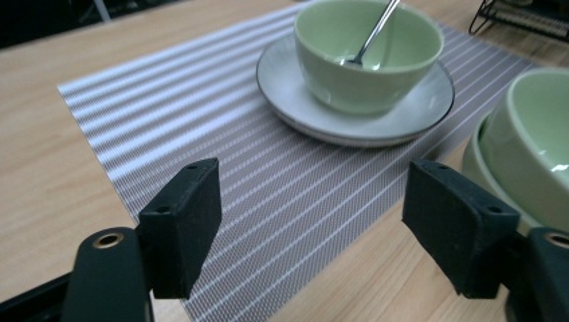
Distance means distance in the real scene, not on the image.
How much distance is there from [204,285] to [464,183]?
6.12 inches

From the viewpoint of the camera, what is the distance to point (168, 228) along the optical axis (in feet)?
0.22

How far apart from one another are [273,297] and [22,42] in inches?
70.91

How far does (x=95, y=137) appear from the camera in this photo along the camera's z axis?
0.25 meters

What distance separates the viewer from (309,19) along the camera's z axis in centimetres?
25.9

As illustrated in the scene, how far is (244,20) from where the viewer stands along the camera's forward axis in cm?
39.2

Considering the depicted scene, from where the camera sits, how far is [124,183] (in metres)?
0.22

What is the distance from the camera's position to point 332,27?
0.28m

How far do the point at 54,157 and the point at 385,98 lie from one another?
272 mm

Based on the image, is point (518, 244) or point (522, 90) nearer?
point (518, 244)

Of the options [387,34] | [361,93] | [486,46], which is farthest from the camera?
[486,46]

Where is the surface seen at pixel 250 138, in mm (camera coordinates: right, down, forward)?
(-31, -20, 256)

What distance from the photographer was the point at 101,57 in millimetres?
328

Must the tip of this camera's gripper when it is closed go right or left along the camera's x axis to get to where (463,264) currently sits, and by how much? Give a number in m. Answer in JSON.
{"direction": "right", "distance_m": 0.035}

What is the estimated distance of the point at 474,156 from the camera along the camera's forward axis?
169 mm

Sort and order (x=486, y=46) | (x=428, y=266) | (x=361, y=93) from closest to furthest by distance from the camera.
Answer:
(x=428, y=266)
(x=361, y=93)
(x=486, y=46)

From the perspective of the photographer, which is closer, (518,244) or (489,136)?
(518,244)

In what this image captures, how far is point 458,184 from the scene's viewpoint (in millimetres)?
79

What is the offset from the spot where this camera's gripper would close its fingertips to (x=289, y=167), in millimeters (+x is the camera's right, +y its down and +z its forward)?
(-7, -3, 124)

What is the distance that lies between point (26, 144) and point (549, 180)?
1.167 feet

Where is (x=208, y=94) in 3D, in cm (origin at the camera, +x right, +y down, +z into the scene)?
(-7.7, -6.8, 29.2)

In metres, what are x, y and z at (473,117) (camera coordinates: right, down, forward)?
(0.184, -0.044, 0.284)

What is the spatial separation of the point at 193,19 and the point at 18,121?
235 mm

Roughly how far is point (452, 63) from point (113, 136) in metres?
0.37

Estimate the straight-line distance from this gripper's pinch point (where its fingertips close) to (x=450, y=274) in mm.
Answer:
55

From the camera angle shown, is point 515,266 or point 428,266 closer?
point 515,266

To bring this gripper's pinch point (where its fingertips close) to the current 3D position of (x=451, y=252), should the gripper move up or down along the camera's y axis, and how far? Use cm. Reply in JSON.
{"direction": "down", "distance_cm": 1.7}
